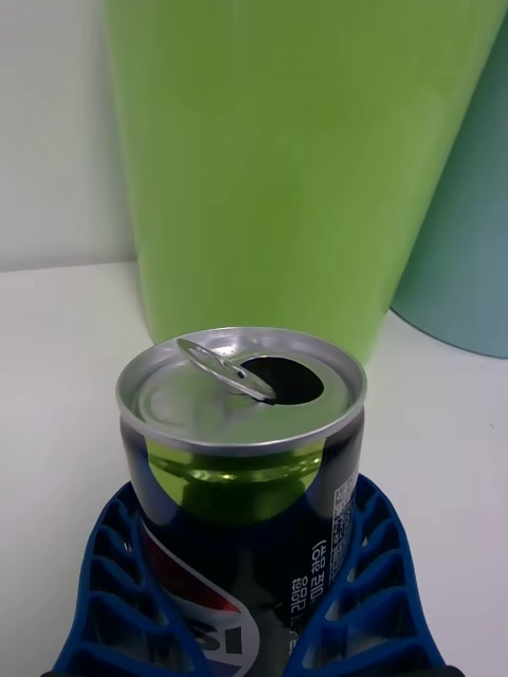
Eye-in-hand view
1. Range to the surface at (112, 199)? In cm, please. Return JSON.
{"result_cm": 28.6}
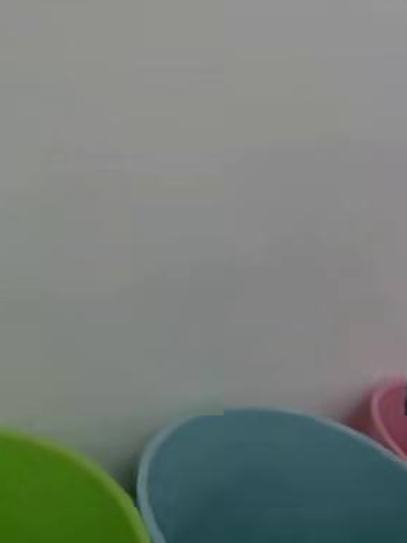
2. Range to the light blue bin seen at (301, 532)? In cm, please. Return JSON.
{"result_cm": 35.9}
